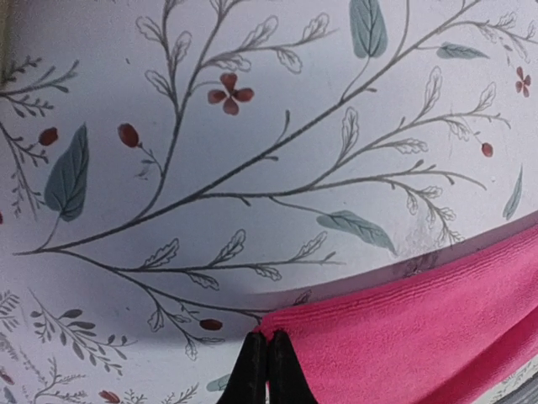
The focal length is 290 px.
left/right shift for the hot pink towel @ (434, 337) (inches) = right by 3.0
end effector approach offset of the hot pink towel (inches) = 0.2
